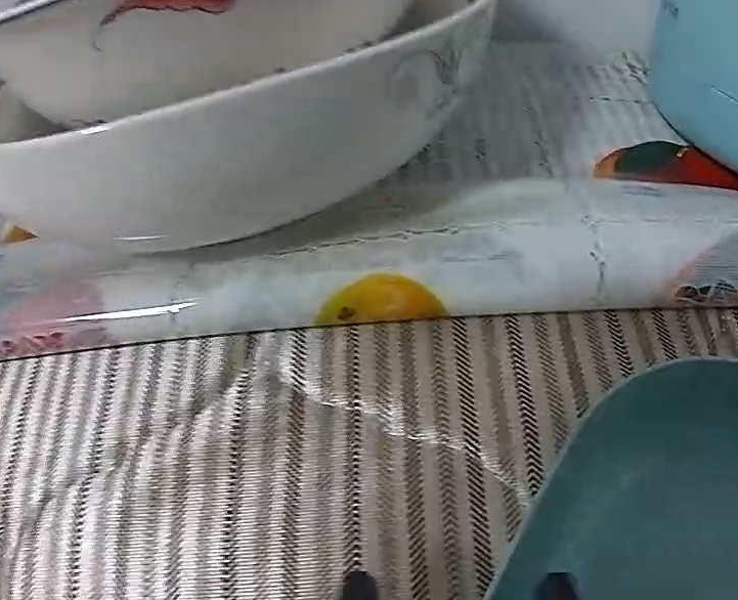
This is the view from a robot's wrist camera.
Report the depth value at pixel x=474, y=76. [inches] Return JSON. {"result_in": 7.4}
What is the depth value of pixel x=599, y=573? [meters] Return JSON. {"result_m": 0.128}
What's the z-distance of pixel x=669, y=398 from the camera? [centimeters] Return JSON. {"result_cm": 13.9}
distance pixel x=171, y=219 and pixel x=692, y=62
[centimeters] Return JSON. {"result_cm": 20.0}
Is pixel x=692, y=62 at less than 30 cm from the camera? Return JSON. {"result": true}
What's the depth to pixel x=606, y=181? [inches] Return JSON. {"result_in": 8.2}
